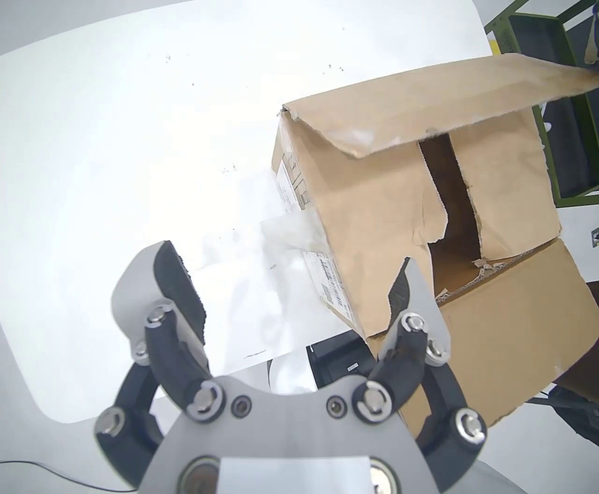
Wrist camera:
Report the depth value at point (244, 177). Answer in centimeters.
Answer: approx. 35.1 cm
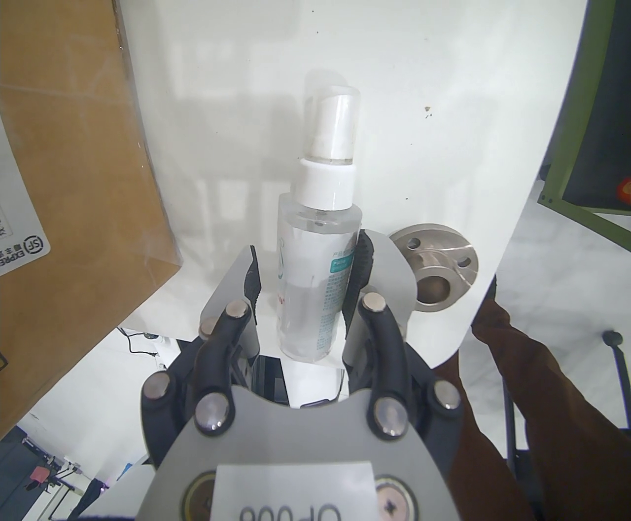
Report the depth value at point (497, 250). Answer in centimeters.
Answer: approx. 12.7 cm
